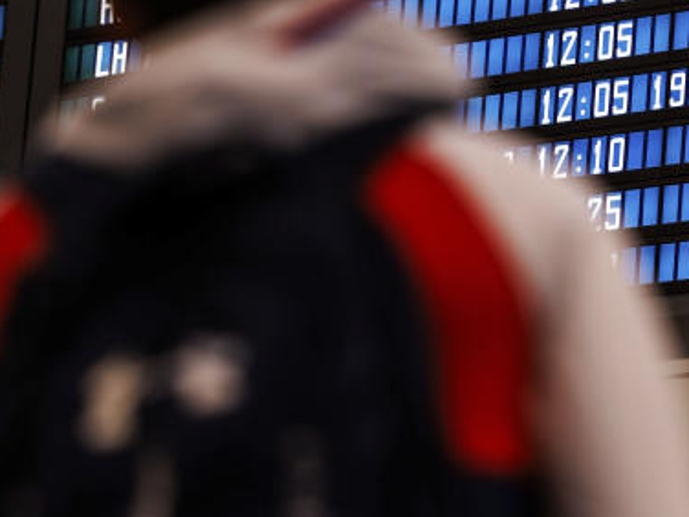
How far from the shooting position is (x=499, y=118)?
7.76 meters

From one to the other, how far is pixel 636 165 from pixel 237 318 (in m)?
4.88

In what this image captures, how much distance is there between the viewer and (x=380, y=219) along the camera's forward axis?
9.00ft

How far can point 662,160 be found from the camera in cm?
748

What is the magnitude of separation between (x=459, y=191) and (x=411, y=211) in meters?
0.03

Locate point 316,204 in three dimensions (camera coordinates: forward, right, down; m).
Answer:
(2.73, -0.01, -0.03)

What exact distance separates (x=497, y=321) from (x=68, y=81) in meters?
5.79

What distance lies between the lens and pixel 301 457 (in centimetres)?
258

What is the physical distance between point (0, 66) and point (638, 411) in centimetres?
593

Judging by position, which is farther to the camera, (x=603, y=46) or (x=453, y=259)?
(x=603, y=46)

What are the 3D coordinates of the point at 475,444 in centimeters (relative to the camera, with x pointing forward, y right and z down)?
(269, 7, 9)

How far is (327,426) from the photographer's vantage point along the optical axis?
8.53 feet

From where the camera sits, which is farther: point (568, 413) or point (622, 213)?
point (622, 213)

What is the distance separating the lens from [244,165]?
2765mm

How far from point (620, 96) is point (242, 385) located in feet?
16.5

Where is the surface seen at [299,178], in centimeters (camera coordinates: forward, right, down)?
(276, -2, -4)

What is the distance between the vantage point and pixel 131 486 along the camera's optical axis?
8.49 ft

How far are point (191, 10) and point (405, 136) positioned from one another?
0.20 meters

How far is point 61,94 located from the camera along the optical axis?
847 centimetres

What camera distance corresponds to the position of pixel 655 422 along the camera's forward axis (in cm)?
270
